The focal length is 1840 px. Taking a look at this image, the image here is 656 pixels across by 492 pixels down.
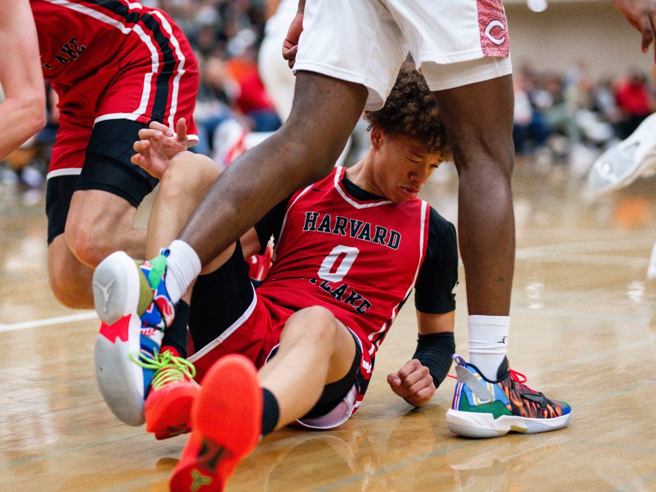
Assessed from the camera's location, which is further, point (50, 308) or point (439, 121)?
point (50, 308)

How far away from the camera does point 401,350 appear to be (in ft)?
19.9

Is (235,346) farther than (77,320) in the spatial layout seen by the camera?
No

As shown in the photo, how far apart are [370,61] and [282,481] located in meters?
1.07

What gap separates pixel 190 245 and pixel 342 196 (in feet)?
3.90

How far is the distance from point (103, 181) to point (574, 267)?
466cm

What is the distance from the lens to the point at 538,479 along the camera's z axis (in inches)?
138

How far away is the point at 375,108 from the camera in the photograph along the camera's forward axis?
4.34m

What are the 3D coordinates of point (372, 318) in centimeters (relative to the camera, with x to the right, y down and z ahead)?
(11, 18, 455)

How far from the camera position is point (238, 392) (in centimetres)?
288

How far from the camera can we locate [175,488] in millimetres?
2991

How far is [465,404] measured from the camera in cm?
407

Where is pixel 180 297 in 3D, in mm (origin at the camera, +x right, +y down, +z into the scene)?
(-293, 103, 3641)

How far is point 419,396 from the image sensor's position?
4503 mm

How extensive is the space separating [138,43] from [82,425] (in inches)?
69.4

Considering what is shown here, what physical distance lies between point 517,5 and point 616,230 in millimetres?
34520

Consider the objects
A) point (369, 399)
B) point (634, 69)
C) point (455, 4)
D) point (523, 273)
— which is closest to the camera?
point (455, 4)

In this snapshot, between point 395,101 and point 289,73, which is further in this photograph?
point 289,73

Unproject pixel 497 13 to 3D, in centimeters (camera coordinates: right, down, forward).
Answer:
(38, -52, 408)

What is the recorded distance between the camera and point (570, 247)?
11270 millimetres

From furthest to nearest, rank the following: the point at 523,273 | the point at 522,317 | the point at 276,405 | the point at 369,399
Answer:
the point at 523,273 → the point at 522,317 → the point at 369,399 → the point at 276,405

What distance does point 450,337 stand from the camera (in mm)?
4843

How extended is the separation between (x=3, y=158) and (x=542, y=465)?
1.49 m
